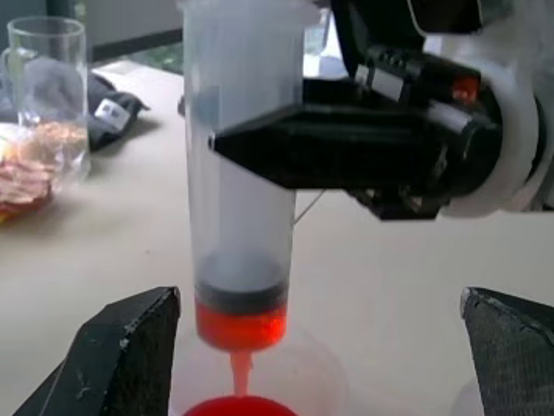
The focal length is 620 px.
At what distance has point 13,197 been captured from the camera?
46.9cm

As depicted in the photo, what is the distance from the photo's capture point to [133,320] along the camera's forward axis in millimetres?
80

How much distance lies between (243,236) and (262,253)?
0.01 m

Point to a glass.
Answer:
[47,74]

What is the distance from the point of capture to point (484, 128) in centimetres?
21.8

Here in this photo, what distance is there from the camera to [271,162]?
210mm

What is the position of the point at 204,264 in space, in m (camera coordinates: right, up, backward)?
(-0.028, -0.022, -0.238)

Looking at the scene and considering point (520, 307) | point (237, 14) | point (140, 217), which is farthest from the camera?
point (140, 217)

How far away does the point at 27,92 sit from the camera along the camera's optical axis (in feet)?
1.74

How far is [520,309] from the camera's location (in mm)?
87

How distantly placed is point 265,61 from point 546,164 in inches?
5.09

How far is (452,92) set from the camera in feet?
0.77

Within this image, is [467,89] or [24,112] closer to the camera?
[467,89]

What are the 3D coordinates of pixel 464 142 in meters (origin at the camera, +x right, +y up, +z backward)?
(0.065, 0.022, -0.217)

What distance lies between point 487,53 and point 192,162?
0.390ft

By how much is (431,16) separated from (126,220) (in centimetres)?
32.5

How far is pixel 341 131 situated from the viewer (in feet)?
0.69

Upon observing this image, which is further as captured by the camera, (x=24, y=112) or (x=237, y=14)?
(x=24, y=112)
